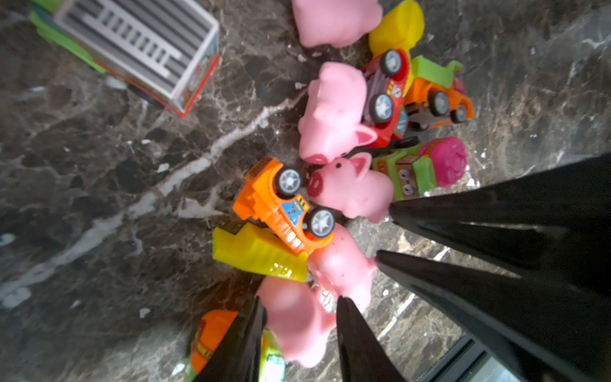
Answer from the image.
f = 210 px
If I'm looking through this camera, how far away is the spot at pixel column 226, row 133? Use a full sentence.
In this image, the depth of the spot at pixel column 226, row 133 is roughly 10.3 centimetres.

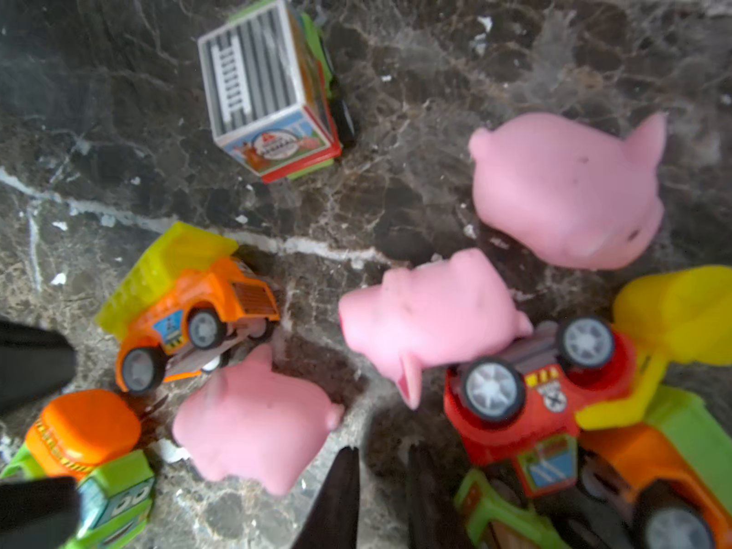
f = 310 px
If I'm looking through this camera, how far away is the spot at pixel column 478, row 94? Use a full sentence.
In this image, the depth of the spot at pixel column 478, row 94 is roughly 10.1 centimetres.

